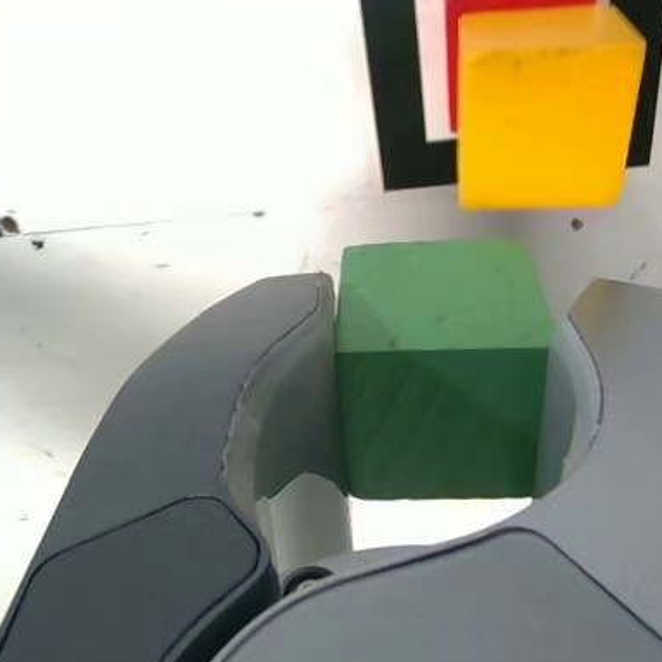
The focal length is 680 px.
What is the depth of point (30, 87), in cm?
25.3
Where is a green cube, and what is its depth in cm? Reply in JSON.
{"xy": [410, 415], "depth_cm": 11.6}
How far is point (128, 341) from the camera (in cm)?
32.7
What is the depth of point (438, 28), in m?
0.23
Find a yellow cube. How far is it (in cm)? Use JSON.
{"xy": [548, 75], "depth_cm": 15.4}
